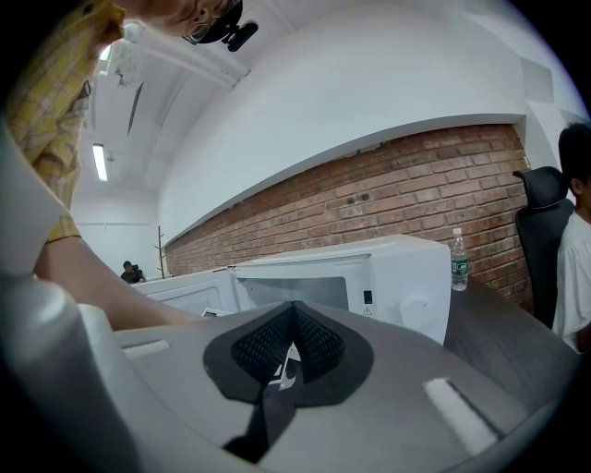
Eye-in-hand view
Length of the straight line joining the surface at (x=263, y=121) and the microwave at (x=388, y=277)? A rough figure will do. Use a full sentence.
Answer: A straight line from the surface at (x=263, y=121) to the microwave at (x=388, y=277) would be 104 cm long.
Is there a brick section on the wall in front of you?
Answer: Yes, there is.
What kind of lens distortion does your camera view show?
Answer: Strong fisheye distortion with dark corners.
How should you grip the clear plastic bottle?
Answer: Gently around its body, keeping it upright.
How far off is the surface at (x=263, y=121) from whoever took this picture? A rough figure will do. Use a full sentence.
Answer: The z-distance from the camera to the surface at (x=263, y=121) is 75 cm.
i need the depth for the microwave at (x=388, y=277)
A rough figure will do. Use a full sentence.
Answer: Along the camera's viewing axis, the microwave at (x=388, y=277) is 15 cm out.
